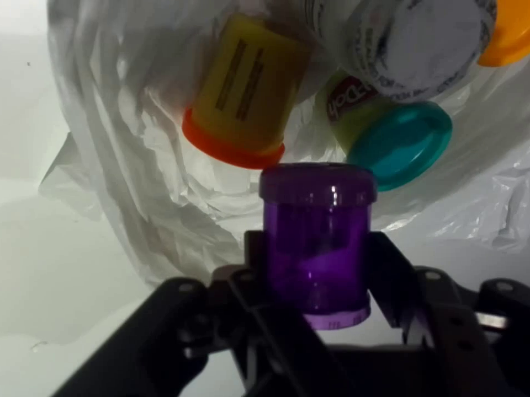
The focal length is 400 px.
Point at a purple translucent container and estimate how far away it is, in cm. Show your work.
Position in the image: (318, 196)
Edges: (267, 246), (362, 246)
Size in the image = 362 − 267 = 95 px
Real size ≈ 3.3 cm
Depth = focal length × real size ÷ size in the image = 400 × 3.3 ÷ 95 = 13.9 cm
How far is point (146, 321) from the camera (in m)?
0.102
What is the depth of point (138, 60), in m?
0.164
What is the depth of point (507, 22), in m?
0.164
